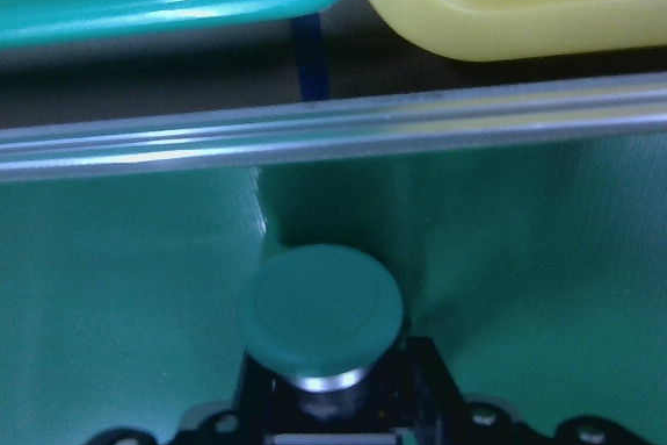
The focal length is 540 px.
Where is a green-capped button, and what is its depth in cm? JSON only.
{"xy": [320, 308], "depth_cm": 12.7}
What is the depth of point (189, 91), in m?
0.198
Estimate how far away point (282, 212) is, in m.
0.138
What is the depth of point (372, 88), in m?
0.188
